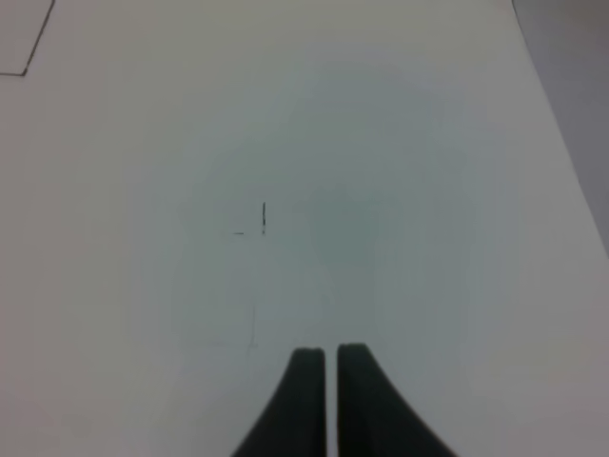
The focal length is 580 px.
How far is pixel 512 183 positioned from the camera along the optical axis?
1.671ft

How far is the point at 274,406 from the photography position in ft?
0.303

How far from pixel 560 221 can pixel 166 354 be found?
0.338m

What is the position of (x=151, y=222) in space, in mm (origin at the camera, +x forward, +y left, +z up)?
(427, 114, 5)

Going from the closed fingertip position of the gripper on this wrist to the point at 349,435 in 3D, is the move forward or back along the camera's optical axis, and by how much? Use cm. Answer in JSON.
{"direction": "back", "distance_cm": 2.6}

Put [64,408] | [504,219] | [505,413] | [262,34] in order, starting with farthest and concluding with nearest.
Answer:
[262,34], [504,219], [505,413], [64,408]

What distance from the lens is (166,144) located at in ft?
1.551

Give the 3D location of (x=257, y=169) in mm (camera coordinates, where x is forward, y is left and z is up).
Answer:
(472, 40, 49)

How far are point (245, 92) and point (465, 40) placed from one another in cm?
26.0

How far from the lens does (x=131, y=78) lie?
1.673 ft

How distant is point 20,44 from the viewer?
1.682 ft

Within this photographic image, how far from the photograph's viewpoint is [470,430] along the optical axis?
37.2 centimetres

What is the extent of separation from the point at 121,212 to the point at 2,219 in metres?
0.079

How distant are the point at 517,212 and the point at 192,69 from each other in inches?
12.30

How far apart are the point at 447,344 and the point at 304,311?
103 millimetres

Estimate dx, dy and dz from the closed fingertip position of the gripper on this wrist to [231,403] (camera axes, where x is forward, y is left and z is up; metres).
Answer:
(0.239, 0.049, -0.077)

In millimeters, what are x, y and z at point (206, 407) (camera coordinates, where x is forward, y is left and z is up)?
(355, 61, -108)

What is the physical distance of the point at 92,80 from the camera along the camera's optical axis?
19.73 inches

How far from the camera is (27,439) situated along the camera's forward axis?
32.8 cm

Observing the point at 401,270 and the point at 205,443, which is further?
the point at 401,270

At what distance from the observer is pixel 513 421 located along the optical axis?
14.99 inches

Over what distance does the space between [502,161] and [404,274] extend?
0.543 feet

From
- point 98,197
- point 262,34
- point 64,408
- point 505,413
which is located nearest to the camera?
point 64,408

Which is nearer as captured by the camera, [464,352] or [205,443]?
[205,443]

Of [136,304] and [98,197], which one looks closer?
[136,304]

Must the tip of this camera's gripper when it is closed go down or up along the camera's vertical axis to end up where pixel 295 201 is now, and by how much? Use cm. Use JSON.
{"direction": "up", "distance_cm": 5.2}

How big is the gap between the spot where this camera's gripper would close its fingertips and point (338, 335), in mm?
281
